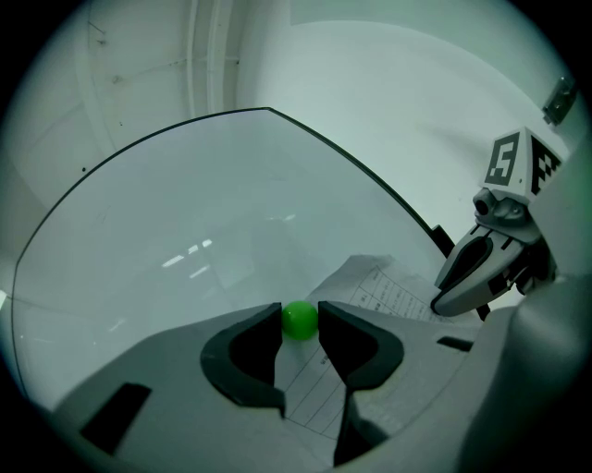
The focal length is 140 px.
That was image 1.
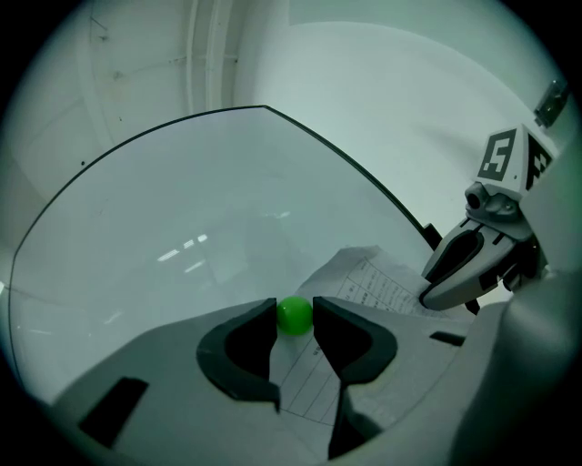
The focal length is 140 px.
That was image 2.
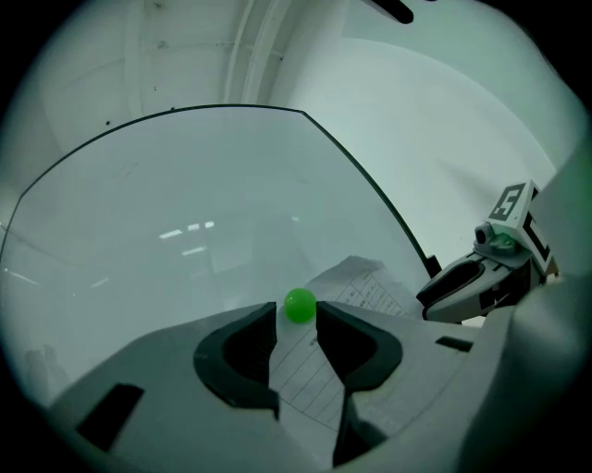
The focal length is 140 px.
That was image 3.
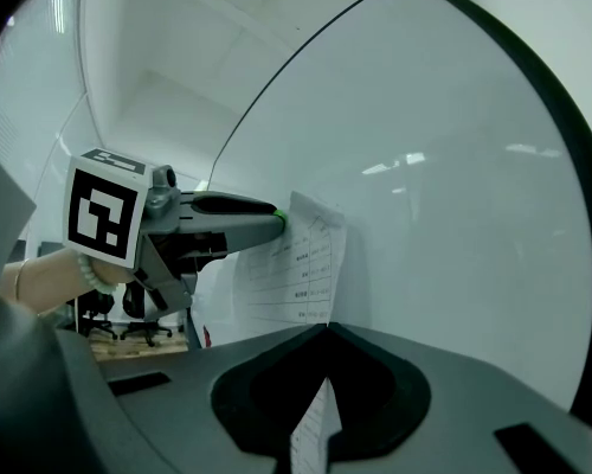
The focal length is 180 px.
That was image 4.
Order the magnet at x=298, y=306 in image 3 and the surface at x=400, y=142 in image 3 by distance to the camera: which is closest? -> magnet at x=298, y=306 in image 3
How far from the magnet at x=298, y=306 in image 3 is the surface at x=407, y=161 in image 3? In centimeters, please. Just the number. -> 34.4
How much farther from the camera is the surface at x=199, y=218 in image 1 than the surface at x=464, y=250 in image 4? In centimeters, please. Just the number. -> 6.6
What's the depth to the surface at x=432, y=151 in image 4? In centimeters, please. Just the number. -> 8.6
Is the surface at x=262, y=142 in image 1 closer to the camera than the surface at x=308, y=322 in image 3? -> No.
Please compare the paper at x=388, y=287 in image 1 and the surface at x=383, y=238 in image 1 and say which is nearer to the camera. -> paper at x=388, y=287 in image 1
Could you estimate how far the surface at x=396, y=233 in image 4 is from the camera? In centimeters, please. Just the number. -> 9.9
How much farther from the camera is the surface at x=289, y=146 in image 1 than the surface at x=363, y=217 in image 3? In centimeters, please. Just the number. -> 3.2
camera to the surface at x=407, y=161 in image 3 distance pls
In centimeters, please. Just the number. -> 23.0
